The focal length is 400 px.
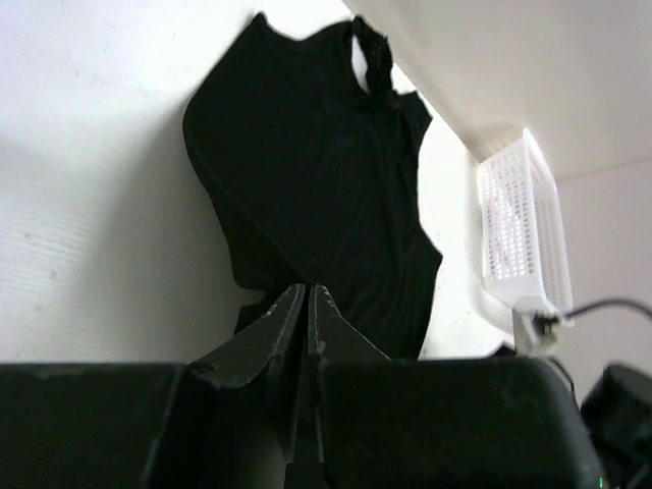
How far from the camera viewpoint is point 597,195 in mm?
840

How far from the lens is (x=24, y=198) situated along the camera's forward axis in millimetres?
225

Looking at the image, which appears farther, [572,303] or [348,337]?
[572,303]

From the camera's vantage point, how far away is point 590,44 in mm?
571

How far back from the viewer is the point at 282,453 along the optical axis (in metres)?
0.094

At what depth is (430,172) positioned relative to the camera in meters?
0.638

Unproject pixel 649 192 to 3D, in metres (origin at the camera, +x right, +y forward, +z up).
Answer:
(0.653, 0.775, 0.115)

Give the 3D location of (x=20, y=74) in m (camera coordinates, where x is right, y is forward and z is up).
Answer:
(-0.177, 0.234, 0.105)

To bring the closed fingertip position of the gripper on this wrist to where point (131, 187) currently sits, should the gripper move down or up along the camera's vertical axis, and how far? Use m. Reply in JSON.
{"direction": "up", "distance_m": 0.060}

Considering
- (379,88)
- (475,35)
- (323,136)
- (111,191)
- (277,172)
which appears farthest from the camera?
(475,35)

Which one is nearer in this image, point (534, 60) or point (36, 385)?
point (36, 385)

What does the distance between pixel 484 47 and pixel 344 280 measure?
0.445 meters

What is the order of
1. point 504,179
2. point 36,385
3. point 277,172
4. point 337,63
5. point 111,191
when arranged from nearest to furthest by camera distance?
1. point 36,385
2. point 111,191
3. point 277,172
4. point 337,63
5. point 504,179

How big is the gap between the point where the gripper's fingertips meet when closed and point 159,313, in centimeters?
16.3

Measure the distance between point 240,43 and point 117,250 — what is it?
0.230 m

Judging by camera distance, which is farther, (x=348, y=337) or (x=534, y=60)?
(x=534, y=60)

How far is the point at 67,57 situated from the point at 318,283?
0.263 metres

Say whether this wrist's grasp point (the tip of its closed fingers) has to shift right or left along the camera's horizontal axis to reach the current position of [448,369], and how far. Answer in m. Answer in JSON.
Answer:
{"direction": "right", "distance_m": 0.016}

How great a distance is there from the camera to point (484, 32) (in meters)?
0.574

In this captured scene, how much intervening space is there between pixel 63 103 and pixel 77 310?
0.131 metres

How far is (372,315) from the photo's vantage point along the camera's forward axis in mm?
448

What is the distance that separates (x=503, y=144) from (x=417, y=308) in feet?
1.481

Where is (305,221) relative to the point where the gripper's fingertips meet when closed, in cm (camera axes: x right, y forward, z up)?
(-0.8, 24.3, 4.5)

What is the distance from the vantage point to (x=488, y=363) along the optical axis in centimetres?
3.4

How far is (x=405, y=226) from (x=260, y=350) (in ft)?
1.571

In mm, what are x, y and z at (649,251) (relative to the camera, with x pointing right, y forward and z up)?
(630, 748, -2)

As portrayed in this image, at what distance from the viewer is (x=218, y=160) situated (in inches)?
12.83
